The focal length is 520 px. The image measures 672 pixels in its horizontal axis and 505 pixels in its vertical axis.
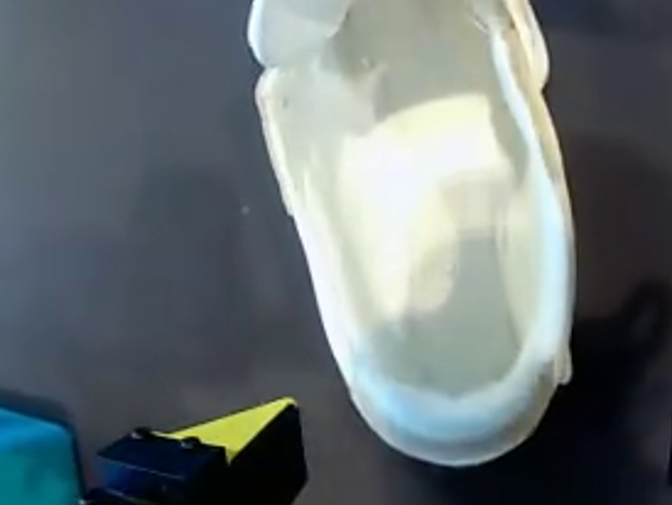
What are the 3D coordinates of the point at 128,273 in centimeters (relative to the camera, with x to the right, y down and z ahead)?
(-12.5, 1.4, 29.2)

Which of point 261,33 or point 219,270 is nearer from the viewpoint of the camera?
point 261,33

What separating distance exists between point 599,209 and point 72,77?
35.1 cm

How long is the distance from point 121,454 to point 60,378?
27.6 centimetres

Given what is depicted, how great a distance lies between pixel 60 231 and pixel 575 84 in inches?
12.77

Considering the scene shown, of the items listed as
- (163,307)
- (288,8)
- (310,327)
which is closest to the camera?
(288,8)

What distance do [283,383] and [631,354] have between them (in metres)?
0.172

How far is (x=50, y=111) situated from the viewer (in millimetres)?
327

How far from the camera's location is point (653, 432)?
0.206 meters

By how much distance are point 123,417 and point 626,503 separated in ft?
0.921

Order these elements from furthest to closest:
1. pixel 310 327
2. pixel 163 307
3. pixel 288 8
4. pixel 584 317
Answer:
1. pixel 163 307
2. pixel 310 327
3. pixel 584 317
4. pixel 288 8

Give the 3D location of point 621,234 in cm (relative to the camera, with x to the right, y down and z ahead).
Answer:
(13.4, -0.8, 21.9)

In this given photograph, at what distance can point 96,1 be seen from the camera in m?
0.329

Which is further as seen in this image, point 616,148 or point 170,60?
point 170,60

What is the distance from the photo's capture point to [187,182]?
28.5 cm

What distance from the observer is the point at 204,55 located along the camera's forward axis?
0.292 meters

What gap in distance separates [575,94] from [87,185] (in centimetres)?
29.5

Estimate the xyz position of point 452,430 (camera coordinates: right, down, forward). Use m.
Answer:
(0.028, 0.046, 0.126)

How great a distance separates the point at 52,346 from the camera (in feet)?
1.006

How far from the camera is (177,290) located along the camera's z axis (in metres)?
0.281

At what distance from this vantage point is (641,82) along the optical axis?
0.725 feet

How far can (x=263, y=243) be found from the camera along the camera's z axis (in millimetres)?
268
